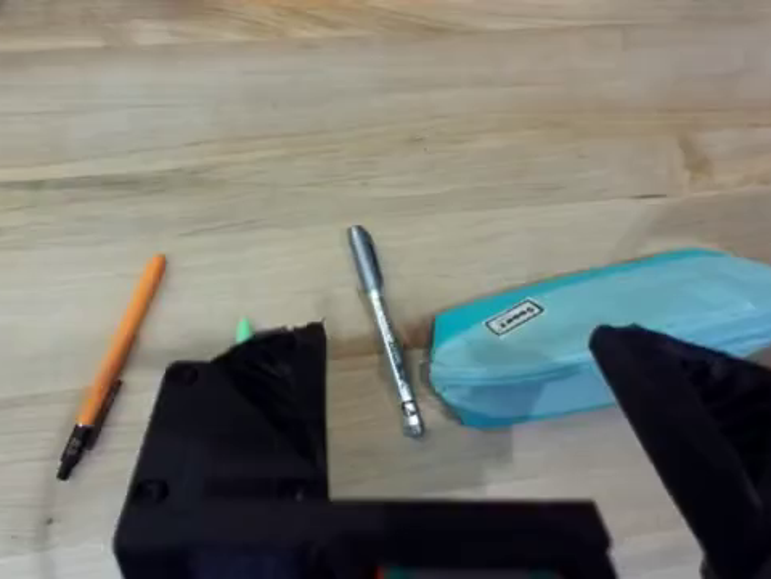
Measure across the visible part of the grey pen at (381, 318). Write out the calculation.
True size: about 14.0 cm
Endpoints: (356, 225), (414, 436)
Size in the image = sqrt((414 - 356)^2 + (436 - 225)^2) = 219 px
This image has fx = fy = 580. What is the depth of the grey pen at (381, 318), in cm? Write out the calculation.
Distance from the camera = focal length * true size / size in the image = 580 * 14.0 / 219 = 37.1 cm
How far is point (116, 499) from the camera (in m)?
0.351
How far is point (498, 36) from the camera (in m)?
0.433
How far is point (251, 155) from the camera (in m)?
0.397
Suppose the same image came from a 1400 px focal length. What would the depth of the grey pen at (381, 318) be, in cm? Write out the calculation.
Distance from the camera = focal length * true size / size in the image = 1400 * 14.0 / 219 = 89.5 cm
